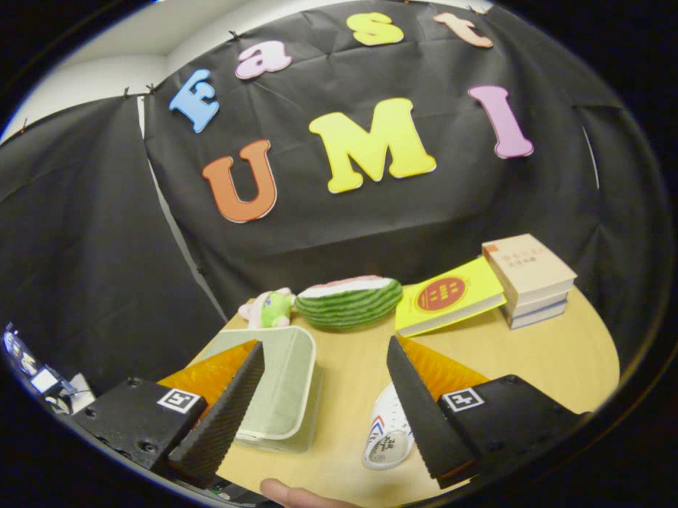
Weighing the small toy at (268, 308) against the watermelon plush at (348, 300) for camera distance, the nearer is the watermelon plush.
The longest side of the watermelon plush at (348, 300) is approximately 0.286 meters.
